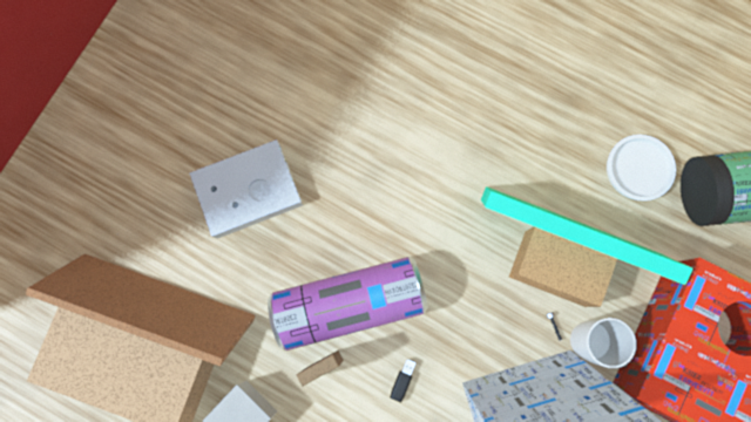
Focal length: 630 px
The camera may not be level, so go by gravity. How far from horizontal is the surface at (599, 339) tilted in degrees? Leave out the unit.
0

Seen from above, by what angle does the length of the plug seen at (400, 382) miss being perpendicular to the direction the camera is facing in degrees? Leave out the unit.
67

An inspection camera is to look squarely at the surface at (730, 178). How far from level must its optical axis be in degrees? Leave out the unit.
83

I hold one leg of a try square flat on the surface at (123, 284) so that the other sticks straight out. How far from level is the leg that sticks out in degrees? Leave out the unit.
28

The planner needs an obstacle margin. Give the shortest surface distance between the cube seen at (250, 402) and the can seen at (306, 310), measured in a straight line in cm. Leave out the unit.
4.6

